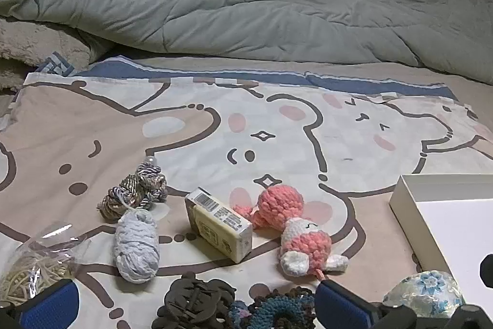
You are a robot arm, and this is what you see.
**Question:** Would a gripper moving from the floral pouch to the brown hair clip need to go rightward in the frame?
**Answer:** No.

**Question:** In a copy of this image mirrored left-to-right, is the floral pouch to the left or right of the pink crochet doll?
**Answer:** Left.

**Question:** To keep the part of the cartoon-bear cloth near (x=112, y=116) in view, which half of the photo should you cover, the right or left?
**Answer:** Right.

